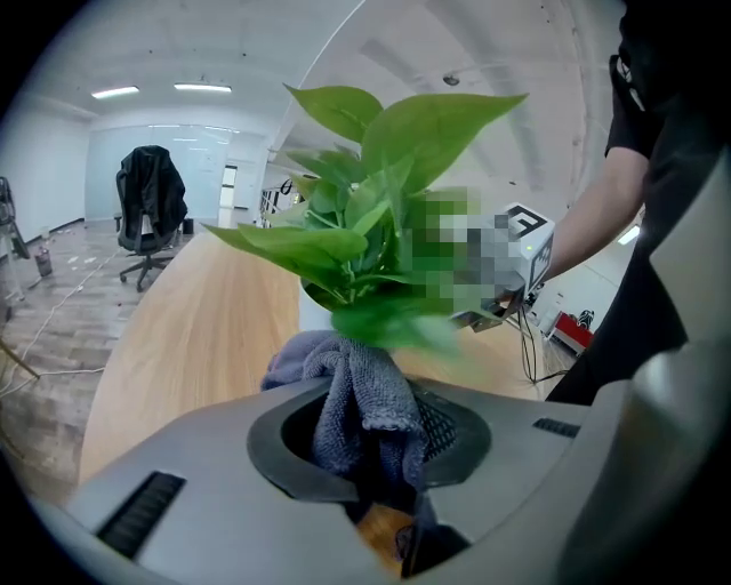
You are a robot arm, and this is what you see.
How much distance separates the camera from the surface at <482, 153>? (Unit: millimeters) 3350 millimeters.
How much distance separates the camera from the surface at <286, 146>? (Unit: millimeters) 4633 millimeters.
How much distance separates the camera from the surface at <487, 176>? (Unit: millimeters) 4210 millimeters.
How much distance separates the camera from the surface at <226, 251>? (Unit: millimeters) 389 millimeters.
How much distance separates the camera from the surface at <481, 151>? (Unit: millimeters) 3274 millimeters.
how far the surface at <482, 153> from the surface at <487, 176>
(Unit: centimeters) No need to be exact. 114 centimeters.
